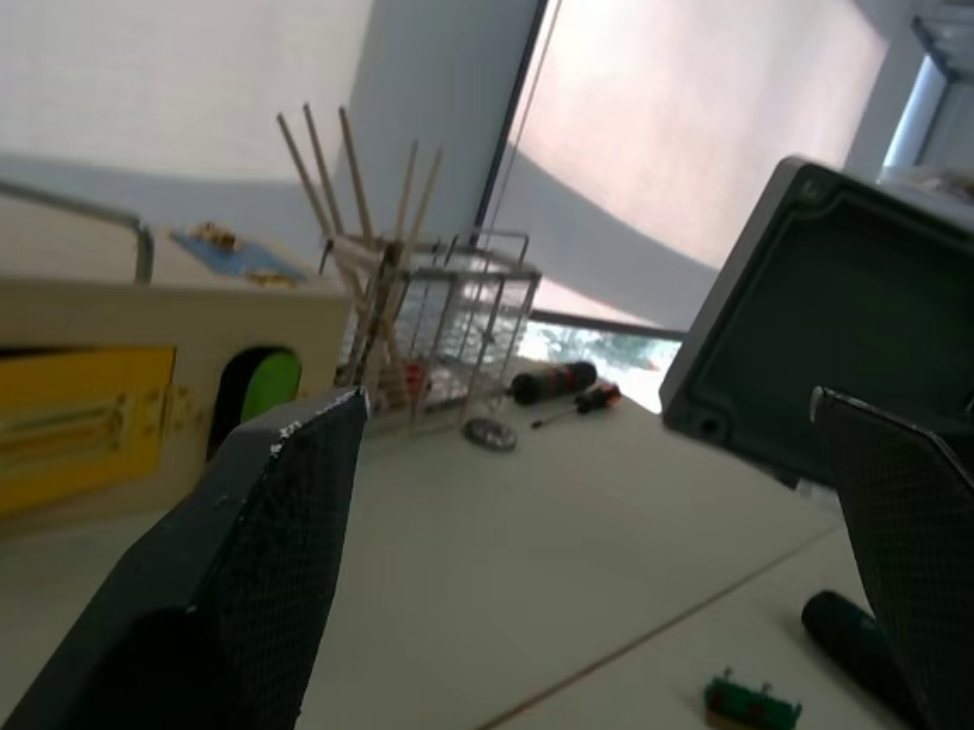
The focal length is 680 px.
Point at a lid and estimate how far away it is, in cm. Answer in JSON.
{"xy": [852, 331], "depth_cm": 13.5}
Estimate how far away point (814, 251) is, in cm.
13.1
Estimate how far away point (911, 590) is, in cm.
7.7
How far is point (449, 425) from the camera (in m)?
0.592
